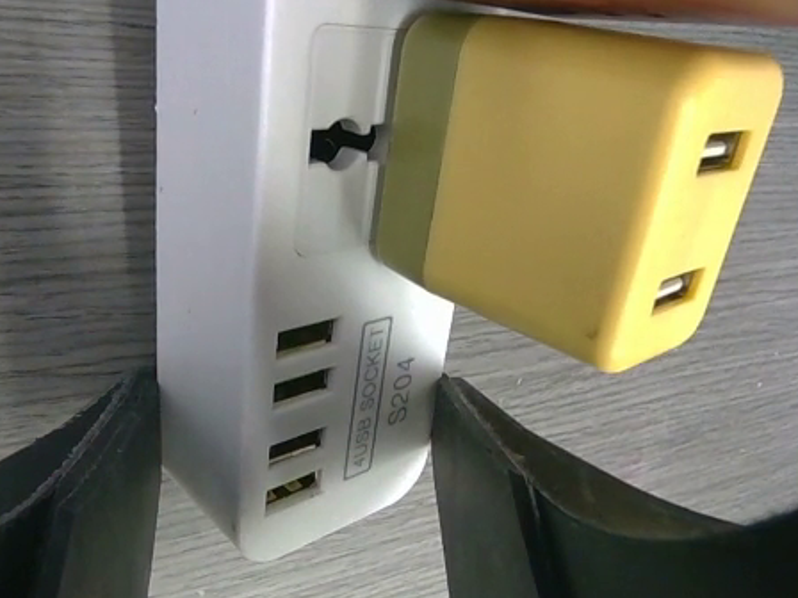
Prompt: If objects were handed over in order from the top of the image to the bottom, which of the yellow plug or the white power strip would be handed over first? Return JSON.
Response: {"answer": "the yellow plug"}

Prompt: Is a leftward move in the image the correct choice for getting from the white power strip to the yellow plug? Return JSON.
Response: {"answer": "no"}

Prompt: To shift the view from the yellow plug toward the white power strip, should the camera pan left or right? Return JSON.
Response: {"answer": "left"}

